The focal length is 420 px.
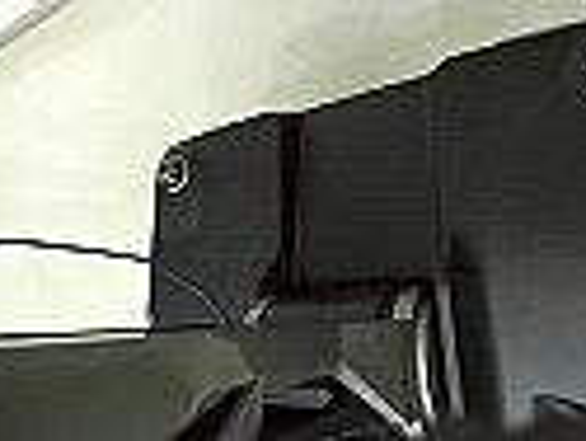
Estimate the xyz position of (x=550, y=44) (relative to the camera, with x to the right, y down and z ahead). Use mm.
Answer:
(239, -164, 372)

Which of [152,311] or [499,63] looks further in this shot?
[152,311]

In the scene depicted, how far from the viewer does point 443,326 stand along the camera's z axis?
353mm

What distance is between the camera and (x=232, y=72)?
931mm

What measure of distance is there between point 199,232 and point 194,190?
0.199 feet

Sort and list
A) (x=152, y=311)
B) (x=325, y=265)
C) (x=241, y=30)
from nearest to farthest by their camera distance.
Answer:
(x=325, y=265) → (x=152, y=311) → (x=241, y=30)

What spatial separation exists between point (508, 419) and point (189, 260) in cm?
42.0

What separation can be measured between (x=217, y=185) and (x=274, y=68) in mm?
402

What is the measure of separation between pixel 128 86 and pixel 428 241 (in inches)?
36.90

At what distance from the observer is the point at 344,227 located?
503 millimetres

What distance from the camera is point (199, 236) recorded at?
58.6 cm

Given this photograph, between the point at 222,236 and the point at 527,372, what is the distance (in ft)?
1.243

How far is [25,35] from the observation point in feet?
4.454

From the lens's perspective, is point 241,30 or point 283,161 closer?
point 283,161

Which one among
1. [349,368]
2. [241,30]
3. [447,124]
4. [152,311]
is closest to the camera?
[349,368]

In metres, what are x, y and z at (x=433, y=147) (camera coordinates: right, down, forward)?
(0.140, -0.073, 0.411)

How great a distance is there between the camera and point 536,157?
1.209 feet

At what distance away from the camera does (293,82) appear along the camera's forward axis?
0.851 metres

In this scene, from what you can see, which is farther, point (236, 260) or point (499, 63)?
point (236, 260)

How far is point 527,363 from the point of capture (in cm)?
34.9

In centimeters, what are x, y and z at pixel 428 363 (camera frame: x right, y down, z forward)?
(11.0, 11.6, 33.3)

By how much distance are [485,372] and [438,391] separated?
5.5 cm

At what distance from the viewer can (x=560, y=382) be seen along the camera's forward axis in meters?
0.339
